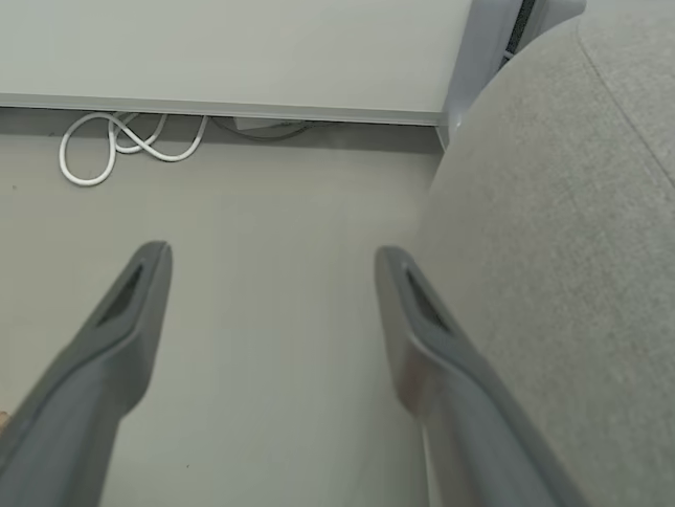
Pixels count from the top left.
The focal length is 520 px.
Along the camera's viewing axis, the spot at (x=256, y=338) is 20.2 in out.
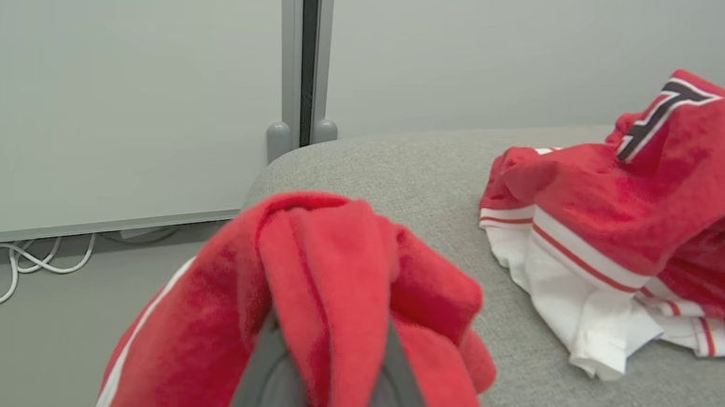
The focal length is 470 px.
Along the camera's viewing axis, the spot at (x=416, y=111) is 32.5 in out.
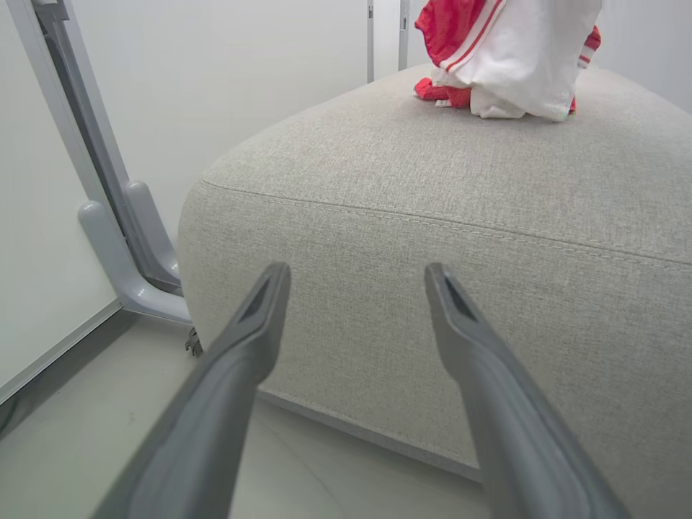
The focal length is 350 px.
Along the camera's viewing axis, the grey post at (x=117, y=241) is 22.3 in out.
